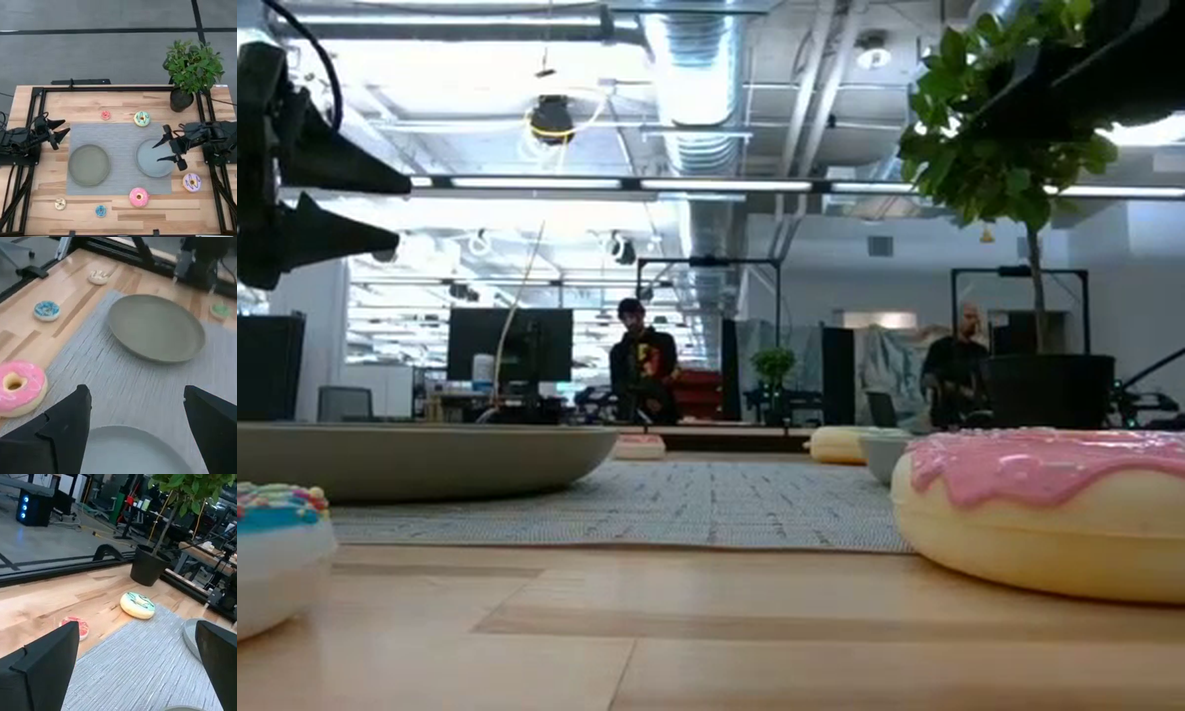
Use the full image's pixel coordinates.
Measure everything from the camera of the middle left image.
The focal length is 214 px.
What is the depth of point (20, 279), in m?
0.483
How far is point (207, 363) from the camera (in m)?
0.405
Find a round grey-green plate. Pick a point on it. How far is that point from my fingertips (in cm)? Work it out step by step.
Where the fingertips would meet: pixel (138, 393), depth: about 10.9 cm
Round grey-green plate: pixel (157, 328), depth: about 43.4 cm
Forward = object depth - fingertip depth = 43.4 - 10.9 = 32.5 cm
Right of the fingertips: about 6.9 cm
Down from the fingertips: about -7.5 cm
Total distance = sqrt(forward^2 + right^2 + down^2) = sqrt(32.5^2 + 6.9^2 + (-7.5)^2) = 34.1 cm
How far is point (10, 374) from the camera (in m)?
0.285
